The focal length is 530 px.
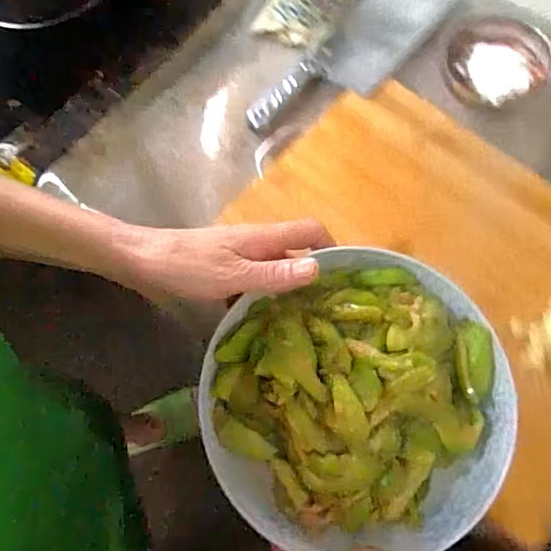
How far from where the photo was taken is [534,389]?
1.538 feet

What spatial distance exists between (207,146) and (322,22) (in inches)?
7.91

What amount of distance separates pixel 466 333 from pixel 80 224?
0.839 ft

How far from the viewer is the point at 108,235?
1.046ft

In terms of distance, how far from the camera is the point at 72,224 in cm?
32.5

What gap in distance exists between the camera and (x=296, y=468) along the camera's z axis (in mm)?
337

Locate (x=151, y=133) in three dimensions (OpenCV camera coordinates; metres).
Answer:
(-0.136, -0.156, 0.555)

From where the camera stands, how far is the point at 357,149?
1.781ft

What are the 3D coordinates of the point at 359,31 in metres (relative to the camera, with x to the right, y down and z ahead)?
(0.101, -0.304, 0.633)

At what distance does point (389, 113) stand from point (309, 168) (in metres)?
0.10

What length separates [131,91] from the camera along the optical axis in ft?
1.87

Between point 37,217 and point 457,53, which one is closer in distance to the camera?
point 37,217

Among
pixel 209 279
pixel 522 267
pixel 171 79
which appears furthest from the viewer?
pixel 171 79

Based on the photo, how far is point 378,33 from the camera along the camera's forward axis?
2.060 feet

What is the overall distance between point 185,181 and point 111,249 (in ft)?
0.84

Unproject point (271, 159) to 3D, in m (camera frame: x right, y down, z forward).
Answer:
(-0.006, -0.125, 0.551)

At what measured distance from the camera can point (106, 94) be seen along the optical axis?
0.57m

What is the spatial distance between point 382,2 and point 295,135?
22.4cm

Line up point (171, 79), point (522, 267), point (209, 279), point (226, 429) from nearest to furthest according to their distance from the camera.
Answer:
point (209, 279)
point (226, 429)
point (522, 267)
point (171, 79)

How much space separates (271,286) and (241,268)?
0.02 metres

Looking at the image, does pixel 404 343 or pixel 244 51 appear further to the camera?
pixel 244 51

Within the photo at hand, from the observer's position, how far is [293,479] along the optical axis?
0.34 m

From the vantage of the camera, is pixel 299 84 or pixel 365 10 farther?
pixel 365 10
